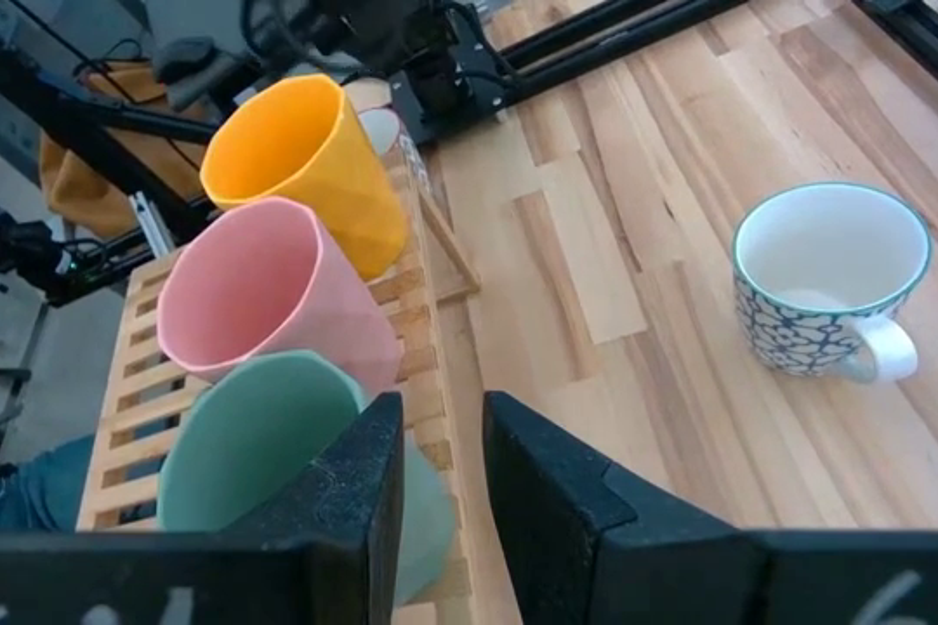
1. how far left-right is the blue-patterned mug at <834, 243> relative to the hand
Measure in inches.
right 9.6
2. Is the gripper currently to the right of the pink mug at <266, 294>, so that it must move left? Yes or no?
Yes.
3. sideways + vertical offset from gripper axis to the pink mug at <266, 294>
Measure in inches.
left 3.0 and down 1.4
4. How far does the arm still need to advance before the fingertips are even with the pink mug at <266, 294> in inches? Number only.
6.9
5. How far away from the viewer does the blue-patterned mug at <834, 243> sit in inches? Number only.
12.7
